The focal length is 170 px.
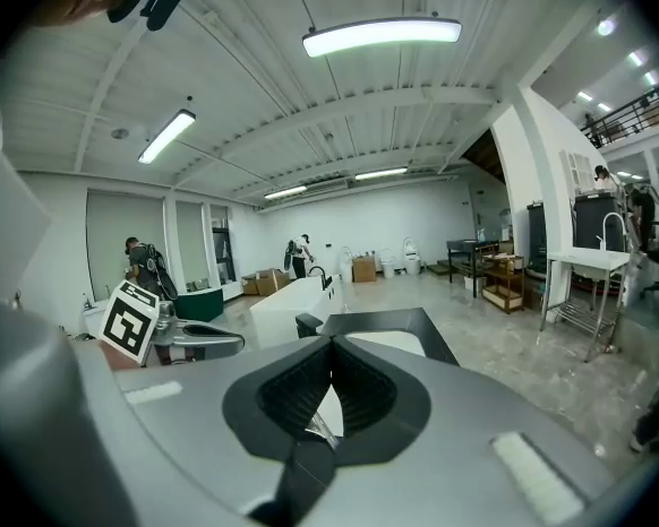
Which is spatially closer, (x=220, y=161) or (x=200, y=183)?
(x=220, y=161)

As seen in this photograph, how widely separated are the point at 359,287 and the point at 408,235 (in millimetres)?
2152

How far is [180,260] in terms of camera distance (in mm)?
2883

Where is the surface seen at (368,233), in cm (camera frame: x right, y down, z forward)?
(113.7, -87.2, 483.0)

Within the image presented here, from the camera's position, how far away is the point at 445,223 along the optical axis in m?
4.284

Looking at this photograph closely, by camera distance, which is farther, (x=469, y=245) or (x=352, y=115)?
(x=469, y=245)

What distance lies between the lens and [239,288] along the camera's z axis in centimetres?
438.1

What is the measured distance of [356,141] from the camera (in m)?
2.687

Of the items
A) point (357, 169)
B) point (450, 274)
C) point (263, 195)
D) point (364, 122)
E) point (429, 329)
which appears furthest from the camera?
point (263, 195)

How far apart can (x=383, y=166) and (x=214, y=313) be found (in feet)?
16.419

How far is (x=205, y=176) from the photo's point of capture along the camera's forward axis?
2.912 meters

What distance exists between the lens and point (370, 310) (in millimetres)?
2663

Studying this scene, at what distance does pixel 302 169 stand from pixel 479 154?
3940 mm

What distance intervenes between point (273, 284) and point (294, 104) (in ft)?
12.230

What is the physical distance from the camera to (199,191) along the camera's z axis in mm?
3173

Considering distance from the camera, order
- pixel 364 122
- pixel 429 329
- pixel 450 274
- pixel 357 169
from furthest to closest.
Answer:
pixel 357 169
pixel 450 274
pixel 364 122
pixel 429 329

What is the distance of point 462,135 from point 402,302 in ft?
10.659

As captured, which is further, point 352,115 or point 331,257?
point 331,257

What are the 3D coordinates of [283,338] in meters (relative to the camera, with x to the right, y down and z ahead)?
(-0.471, 0.777, 1.658)

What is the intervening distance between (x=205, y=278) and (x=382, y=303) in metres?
3.983

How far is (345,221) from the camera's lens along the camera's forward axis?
4910mm

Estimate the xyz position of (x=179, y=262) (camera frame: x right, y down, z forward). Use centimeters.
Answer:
(-307.3, 2.5, 285.8)

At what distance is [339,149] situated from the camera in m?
2.923
